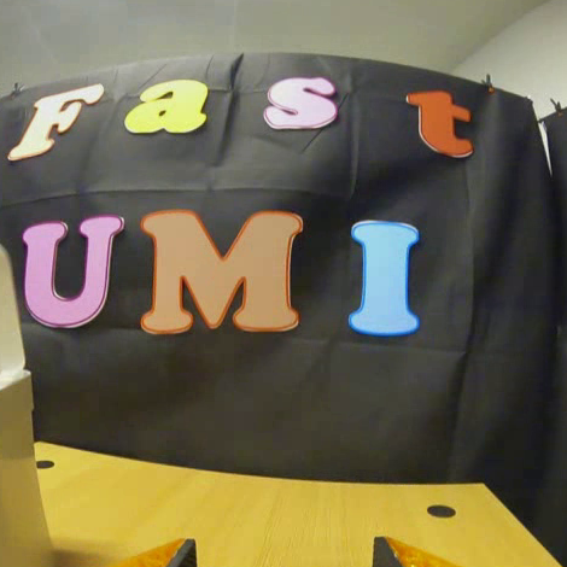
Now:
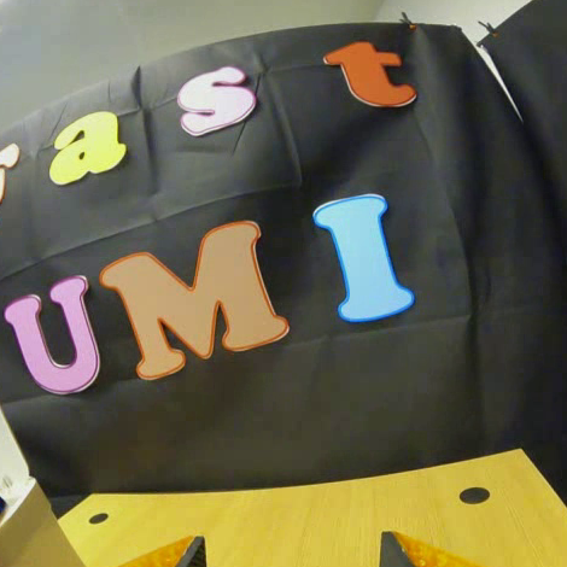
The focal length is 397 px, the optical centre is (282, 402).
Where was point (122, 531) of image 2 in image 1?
[68, 480]
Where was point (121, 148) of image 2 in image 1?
[201, 118]
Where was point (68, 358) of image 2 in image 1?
[72, 292]
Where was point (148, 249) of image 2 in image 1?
[195, 211]
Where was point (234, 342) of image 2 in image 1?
[244, 320]
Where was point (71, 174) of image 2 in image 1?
[146, 126]
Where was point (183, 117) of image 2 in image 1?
[268, 109]
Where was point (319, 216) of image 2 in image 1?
[356, 230]
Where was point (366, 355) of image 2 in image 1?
[361, 366]
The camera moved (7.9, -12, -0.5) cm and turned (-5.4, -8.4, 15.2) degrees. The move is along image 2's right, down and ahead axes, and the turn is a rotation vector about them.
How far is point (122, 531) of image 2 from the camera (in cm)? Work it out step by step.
Match in image 1: (68, 480)
Lens distortion: too large to triangulate
Depth by eye: about 77.7 cm
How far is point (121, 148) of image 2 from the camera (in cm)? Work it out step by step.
Match in image 1: (201, 118)
Lens distortion: too large to triangulate
Depth by eye: about 74.4 cm
